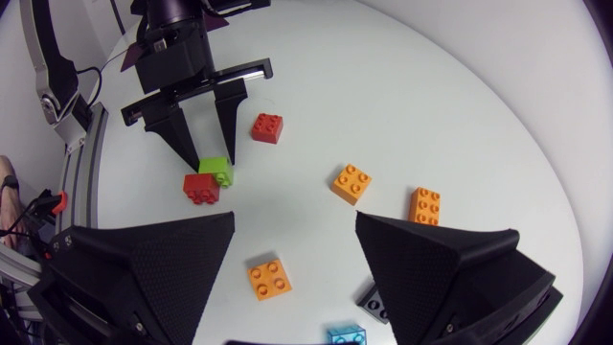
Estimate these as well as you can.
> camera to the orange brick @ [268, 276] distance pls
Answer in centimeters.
17 cm
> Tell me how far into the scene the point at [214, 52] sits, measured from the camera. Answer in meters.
0.42 m
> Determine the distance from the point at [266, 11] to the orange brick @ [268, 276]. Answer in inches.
28 in
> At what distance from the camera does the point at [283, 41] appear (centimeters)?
43 cm
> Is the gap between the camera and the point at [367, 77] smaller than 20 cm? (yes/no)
no
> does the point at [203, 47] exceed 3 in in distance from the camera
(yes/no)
yes
